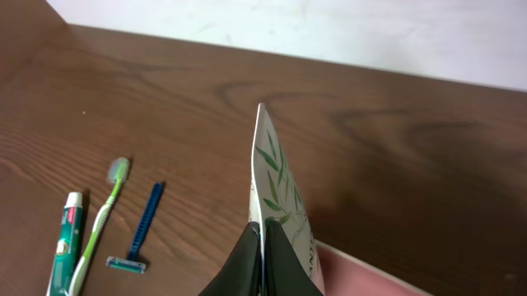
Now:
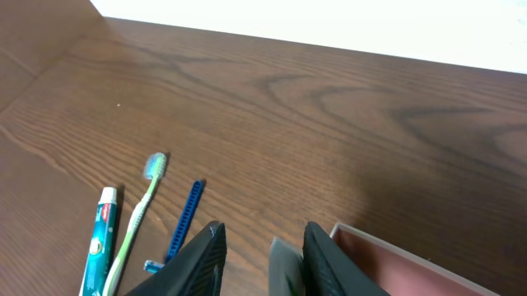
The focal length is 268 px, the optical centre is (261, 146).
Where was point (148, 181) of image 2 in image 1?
[112, 184]
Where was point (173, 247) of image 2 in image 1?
[134, 243]
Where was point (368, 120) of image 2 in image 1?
[310, 122]
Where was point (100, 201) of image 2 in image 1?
[66, 206]
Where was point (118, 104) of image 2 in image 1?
[84, 112]
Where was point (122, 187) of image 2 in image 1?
[87, 191]
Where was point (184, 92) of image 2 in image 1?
[146, 99]
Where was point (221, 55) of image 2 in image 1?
[182, 63]
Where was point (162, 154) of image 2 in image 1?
[125, 159]
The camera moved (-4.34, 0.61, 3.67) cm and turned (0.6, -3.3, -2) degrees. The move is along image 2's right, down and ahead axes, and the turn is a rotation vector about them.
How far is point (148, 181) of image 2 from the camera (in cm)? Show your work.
In image 1: (112, 184)
Lens distortion: small
Without the rotation = (112, 184) rotated by (-0.6, 3.3, 2) degrees = (130, 181)
Shift in x = 130 - 148 = -18 px
Pixels from centre = 130 - 261 = -131 px
Depth = (focal length * move right - pixels from centre * move ahead) / shift = (268 * (-4.34) - (-131) * 3.67) / (-18) = (-1163.12 - (-480.77)) / (-18) = -682.35 / (-18) = 37.9 cm
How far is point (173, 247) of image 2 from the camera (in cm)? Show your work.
In image 1: (134, 243)
Lens distortion: small
Without the rotation = (134, 243) rotated by (-0.6, 3.3, 2) degrees = (149, 240)
Shift in x = 149 - 173 = -24 px
Pixels from centre = 149 - 261 = -112 px
Depth = (focal length * move right - pixels from centre * move ahead) / shift = (268 * (-4.34) - (-112) * 3.67) / (-24) = (-1163.12 - (-411.04)) / (-24) = -752.08 / (-24) = 31.3 cm
